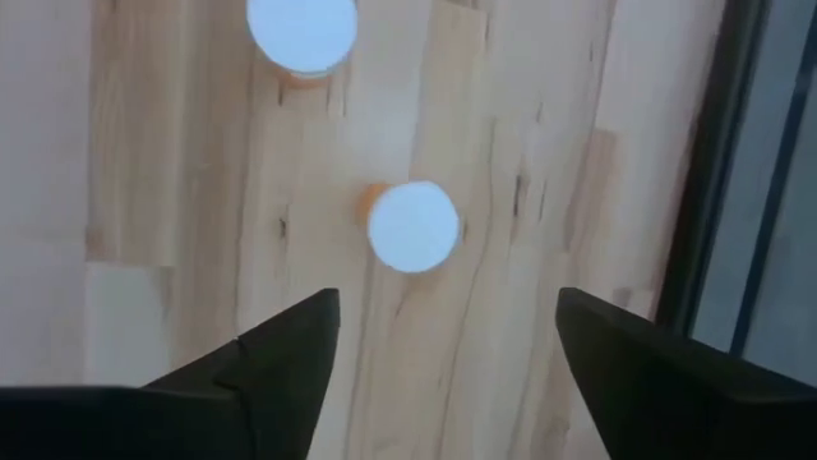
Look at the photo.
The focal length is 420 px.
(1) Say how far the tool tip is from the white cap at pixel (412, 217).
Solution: Something like 9.4 cm.
